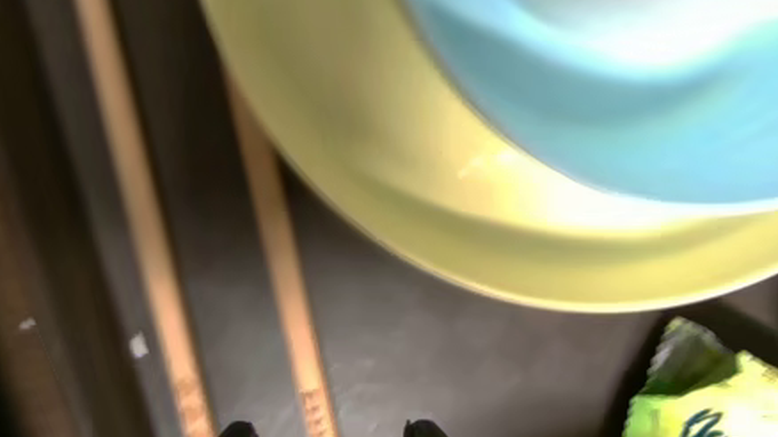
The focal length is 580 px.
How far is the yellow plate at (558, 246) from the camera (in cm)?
13.1
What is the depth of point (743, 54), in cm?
13.3
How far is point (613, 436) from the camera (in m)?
0.156
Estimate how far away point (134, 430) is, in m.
0.152
